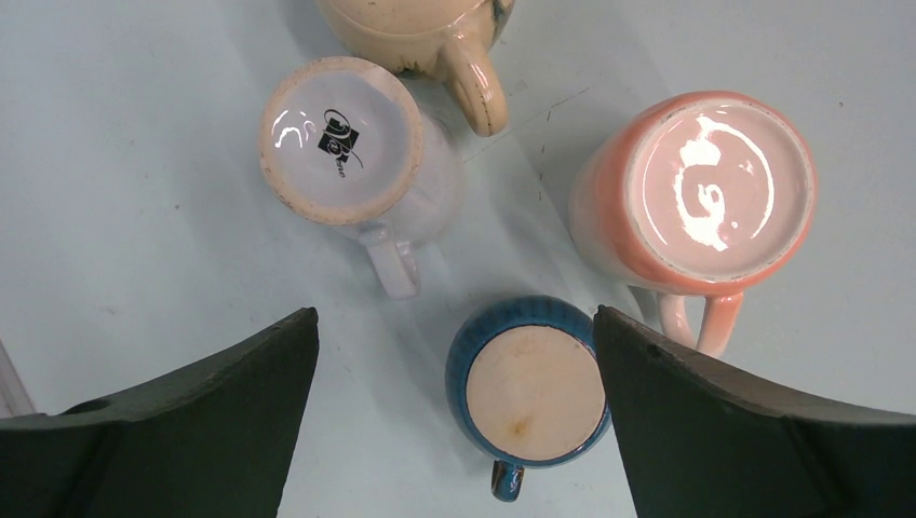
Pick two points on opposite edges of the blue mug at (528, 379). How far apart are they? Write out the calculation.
Real size ≈ 7.9 cm
Edge pixels: (490, 305), (569, 460)
Apparent size = √((569 - 490)² + (460 - 305)²) = 174 px
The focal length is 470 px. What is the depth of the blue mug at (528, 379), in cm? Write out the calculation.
Depth = focal length · real size / apparent size = 470 · 7.9 / 174 = 21.3 cm
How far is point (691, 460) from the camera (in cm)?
8.9
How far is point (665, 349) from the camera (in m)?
0.105
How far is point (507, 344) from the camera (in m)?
0.210
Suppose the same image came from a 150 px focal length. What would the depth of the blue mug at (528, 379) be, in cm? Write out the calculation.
Depth = focal length · real size / apparent size = 150 · 7.9 / 174 = 6.8 cm
